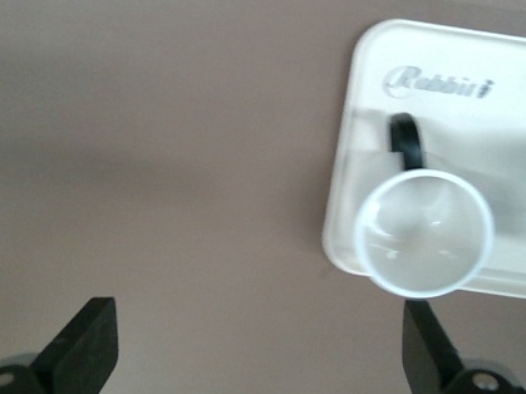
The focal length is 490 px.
am I lined up on the cup @ column 424, row 227 to within 2 inches
Return JSON.
=> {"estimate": false}
Determine how far the end effector tips are from the tray @ column 500, row 102. Answer in inches. Return JSON.
=> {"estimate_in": 12.4}
how far do the fingers have to go forward to get to the cup @ column 424, row 227
Answer in inches. Return JSON.
=> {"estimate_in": 10.3}
